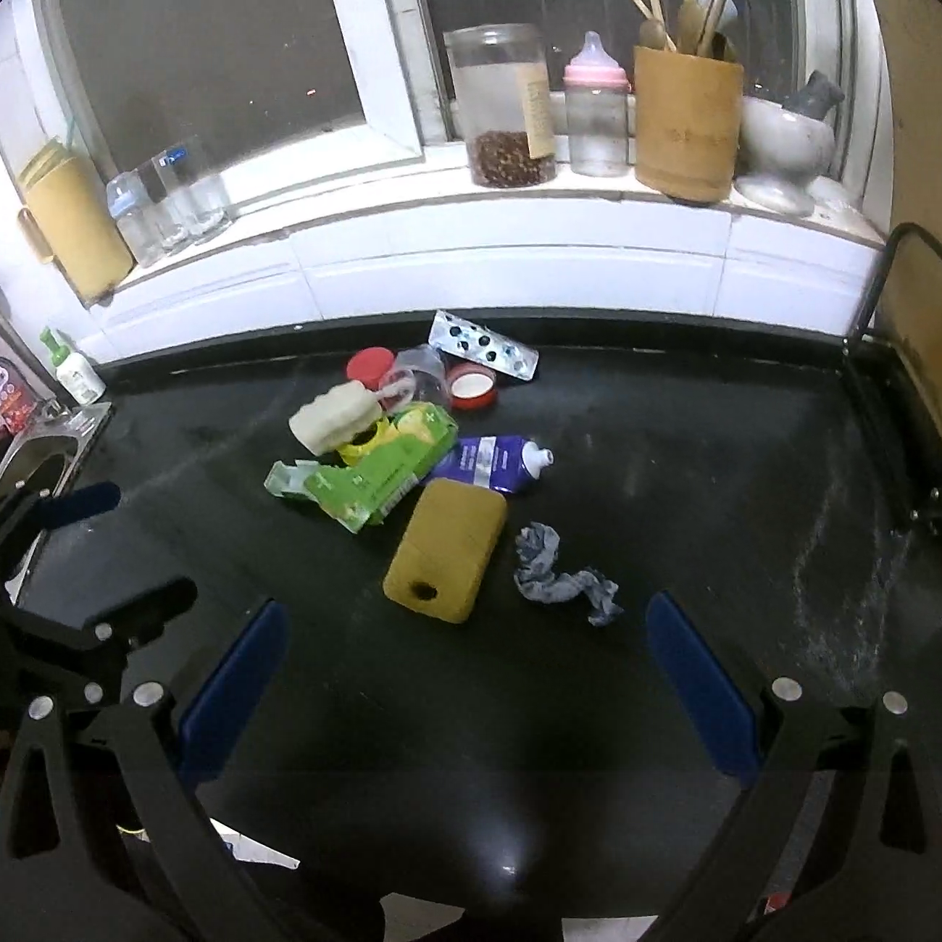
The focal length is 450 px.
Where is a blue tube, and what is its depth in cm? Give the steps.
Location: (498, 461)
Endpoints: (450, 451), (541, 471)
Size in pixels = √((541 − 450)² + (471 − 451)²) = 93 px
Actual size ≈ 8.1 cm
Depth = focal length × actual size ÷ size in pixels = 450 × 8.1 ÷ 93 = 39.2 cm
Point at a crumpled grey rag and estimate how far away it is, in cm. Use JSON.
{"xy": [548, 588], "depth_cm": 28.7}
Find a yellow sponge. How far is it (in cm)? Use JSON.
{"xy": [446, 547], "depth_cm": 31.7}
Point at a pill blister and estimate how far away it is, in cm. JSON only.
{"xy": [482, 345], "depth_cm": 42.5}
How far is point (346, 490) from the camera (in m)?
0.341
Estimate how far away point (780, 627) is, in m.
0.264
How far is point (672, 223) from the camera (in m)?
0.332
